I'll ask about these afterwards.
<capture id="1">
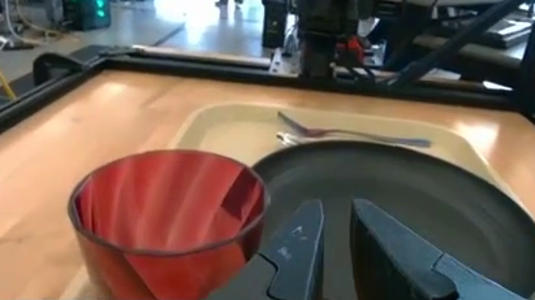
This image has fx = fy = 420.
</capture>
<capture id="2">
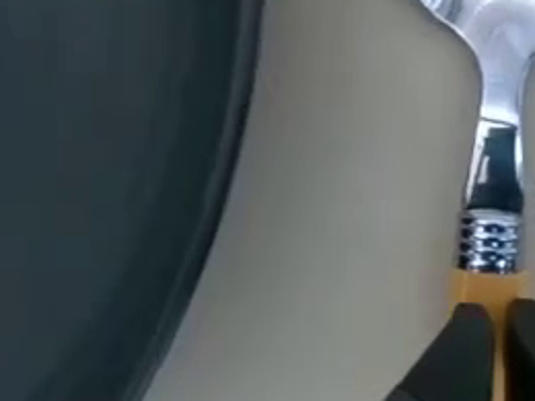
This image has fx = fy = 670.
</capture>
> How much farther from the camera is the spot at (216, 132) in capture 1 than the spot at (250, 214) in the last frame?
0.409 meters
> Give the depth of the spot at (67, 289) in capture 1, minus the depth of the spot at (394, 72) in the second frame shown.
0.154 meters
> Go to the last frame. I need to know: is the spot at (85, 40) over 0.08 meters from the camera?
Yep
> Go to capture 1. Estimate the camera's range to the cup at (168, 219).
Approx. 0.245 meters
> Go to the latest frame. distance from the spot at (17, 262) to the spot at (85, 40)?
Approx. 0.045 meters
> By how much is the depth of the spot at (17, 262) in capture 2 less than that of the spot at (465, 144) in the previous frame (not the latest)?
0.375 meters
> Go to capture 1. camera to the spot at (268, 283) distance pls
Approx. 0.064 meters
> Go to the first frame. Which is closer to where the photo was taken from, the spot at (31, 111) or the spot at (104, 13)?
The spot at (31, 111)
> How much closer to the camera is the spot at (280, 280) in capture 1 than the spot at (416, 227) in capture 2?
0.056 meters
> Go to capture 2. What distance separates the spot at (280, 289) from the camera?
Approx. 0.133 meters
